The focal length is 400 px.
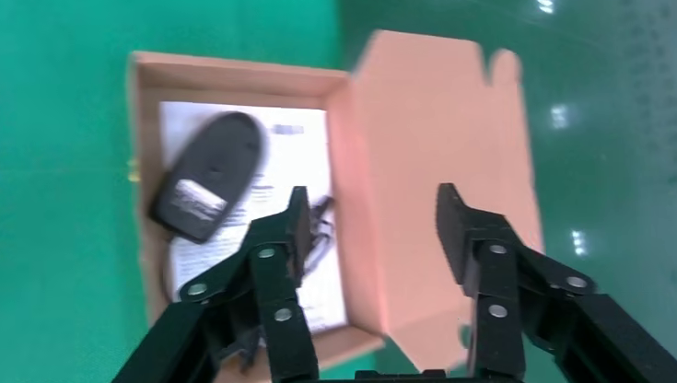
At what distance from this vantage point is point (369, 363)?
375 millimetres

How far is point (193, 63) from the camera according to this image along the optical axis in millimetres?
305

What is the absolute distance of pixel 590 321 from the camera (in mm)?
89

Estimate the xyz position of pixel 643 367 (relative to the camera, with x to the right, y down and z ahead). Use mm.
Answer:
(60, 35, 76)

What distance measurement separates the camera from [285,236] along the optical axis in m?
0.121

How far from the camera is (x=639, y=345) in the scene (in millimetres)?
81

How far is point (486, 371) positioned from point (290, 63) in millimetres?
358

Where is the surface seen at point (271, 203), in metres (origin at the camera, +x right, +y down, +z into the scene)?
(-0.060, 0.011, 0.363)

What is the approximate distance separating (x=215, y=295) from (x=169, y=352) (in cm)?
1.9

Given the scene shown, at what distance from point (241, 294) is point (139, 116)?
25.8 centimetres

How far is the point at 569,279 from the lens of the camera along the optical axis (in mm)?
103

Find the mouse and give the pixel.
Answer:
[210, 173]

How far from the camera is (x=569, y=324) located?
0.319 ft

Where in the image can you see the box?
[238,73]

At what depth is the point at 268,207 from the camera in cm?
36.1
